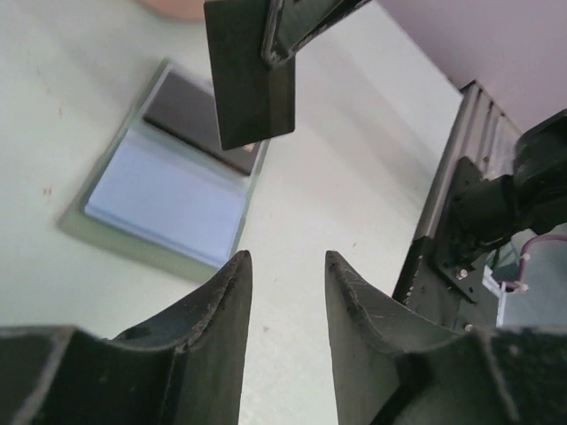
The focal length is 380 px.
1. How far apart are pixel column 374, row 99 and pixel column 90, row 38 in real space, point to point, in m?
0.301 m.
2. Which is the closer of the two, pixel column 318, row 101 or pixel column 241, row 110?
Pixel column 241, row 110.
3. Who's closer to the camera, pixel column 90, row 38 or pixel column 374, row 99?
Pixel column 90, row 38.
4. Find the distance between pixel column 318, row 101 and pixel column 45, row 320. I need it in m.
0.303 m.
5. Estimate, in the real 3D scene, the distance from pixel column 147, row 149 to pixel column 241, row 110. I need it in m.
0.079 m.
6. Tell me how far into the scene pixel column 60, row 121 sits, measured from the camera. I need it in m.
0.246 m.
7. Of pixel column 45, row 320 and pixel column 147, row 149, which one is farther from the camera?
Pixel column 147, row 149.
